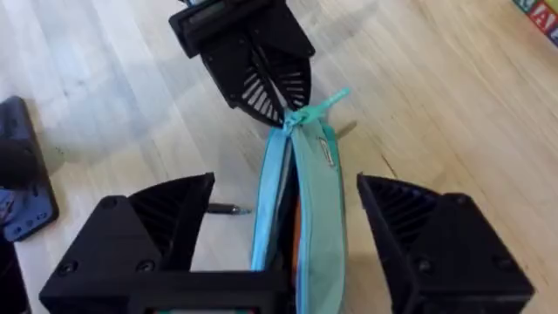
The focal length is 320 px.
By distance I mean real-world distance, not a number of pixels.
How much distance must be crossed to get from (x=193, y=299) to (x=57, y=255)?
40.0 centimetres

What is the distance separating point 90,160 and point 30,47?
226mm

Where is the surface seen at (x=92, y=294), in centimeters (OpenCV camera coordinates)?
(-5.8, 4.4, 9.8)

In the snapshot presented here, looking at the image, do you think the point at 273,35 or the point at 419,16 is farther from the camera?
the point at 419,16

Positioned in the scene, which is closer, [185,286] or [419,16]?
[185,286]

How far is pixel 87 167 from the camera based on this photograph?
0.416m

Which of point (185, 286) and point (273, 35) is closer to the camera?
point (185, 286)

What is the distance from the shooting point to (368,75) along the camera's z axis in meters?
0.381

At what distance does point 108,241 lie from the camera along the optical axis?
119 mm

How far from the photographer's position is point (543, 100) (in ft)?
1.112

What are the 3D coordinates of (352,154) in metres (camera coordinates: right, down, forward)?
(0.079, 0.003, 0.359)

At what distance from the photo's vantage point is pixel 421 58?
1.230 ft

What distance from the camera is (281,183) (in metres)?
0.281

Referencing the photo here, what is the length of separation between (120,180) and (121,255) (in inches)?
12.76

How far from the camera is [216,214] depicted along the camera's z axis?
14.56 inches

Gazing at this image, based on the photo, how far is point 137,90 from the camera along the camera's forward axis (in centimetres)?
43.3

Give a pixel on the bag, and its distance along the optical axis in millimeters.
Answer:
[316,205], 261 millimeters

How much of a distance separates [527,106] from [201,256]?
390 mm
